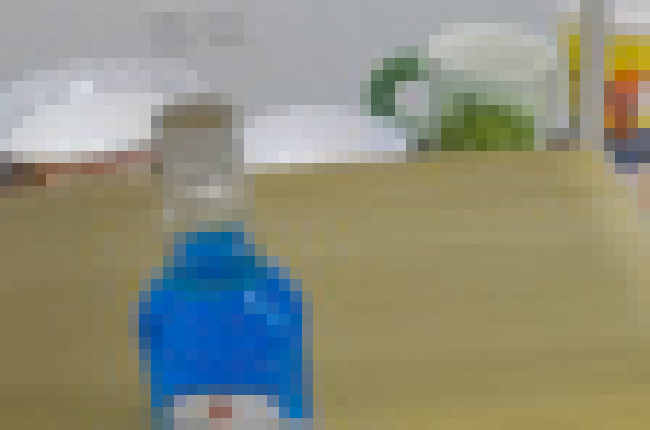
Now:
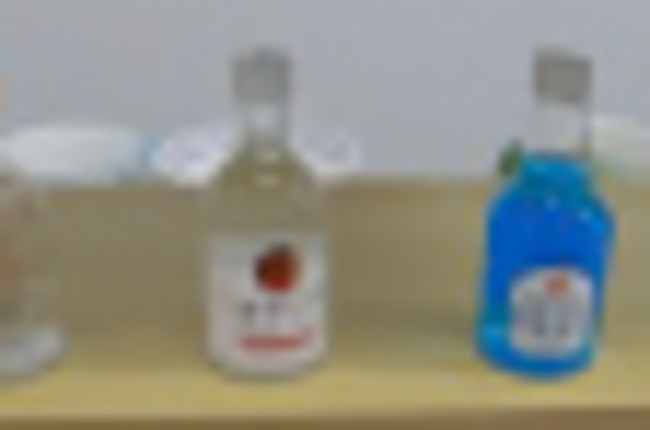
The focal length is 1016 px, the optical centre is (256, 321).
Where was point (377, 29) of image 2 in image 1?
out of view
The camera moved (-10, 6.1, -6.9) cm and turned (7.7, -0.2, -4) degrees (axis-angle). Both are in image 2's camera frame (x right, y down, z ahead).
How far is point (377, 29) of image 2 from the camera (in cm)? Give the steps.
Match in image 1: out of view, so can't triangulate
Depth: about 205.2 cm
